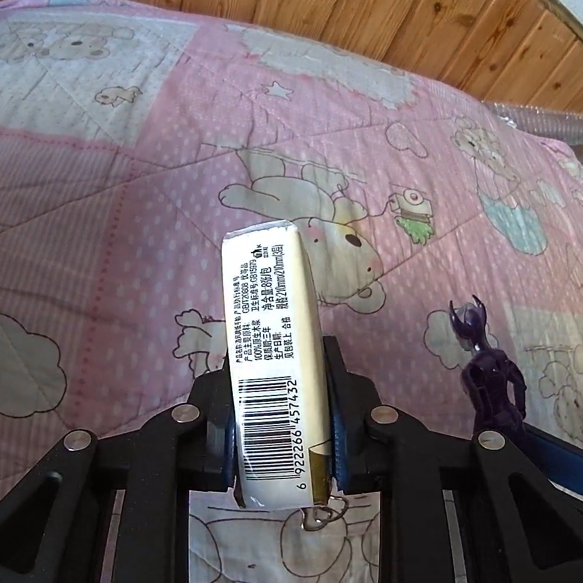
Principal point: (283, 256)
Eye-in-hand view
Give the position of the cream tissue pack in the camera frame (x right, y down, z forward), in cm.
(-0.3, 2.0, 8.7)
